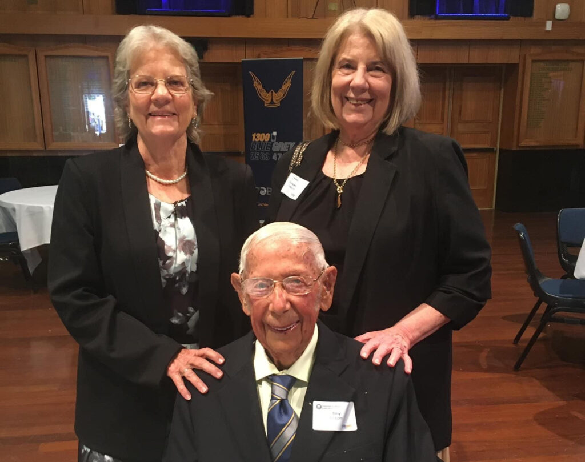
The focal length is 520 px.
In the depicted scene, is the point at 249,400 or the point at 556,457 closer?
the point at 249,400

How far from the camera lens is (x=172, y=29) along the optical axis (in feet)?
25.8

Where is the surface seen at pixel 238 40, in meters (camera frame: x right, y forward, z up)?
(-0.84, 8.12, 2.98)

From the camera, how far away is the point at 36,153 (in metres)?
8.10

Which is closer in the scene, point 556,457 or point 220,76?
point 556,457

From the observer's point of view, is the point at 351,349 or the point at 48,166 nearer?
the point at 351,349

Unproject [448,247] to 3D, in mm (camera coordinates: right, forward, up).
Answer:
(459, 1524, -49)

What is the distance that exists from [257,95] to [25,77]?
12.8ft

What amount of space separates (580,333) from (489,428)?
1.87 meters

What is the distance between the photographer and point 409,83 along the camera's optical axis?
5.05 feet

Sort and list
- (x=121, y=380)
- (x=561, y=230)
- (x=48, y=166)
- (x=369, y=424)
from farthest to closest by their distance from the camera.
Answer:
1. (x=48, y=166)
2. (x=561, y=230)
3. (x=121, y=380)
4. (x=369, y=424)

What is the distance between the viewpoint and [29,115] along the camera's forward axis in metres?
7.97

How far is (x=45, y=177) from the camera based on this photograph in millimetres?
8180

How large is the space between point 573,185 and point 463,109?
2384mm

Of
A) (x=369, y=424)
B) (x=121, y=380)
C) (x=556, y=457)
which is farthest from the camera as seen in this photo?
(x=556, y=457)

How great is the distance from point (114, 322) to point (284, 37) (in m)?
7.57

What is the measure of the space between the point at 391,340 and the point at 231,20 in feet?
24.8

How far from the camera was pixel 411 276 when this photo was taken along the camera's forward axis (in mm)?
1525

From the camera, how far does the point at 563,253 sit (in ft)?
13.9

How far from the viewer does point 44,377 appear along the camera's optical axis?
11.8 feet

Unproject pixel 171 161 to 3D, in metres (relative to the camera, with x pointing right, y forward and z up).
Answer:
(-0.36, 1.53, 0.21)

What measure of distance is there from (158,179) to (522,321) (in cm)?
397

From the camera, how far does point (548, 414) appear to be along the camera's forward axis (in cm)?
312
